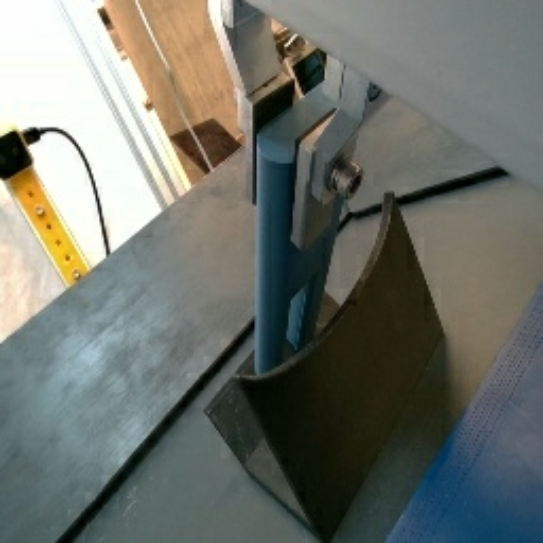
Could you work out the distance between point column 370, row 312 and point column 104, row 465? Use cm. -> Approximately 27.9 centimeters.
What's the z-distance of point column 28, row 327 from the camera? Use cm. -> I'd say 39.2 centimeters.
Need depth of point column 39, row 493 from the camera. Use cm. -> I'd estimate 30.4 centimeters.
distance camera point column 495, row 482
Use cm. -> It's roughly 7.8 centimeters from the lens.
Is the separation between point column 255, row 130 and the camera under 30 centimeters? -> Yes.
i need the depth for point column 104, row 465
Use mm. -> Point column 104, row 465 sits about 314 millimeters away.
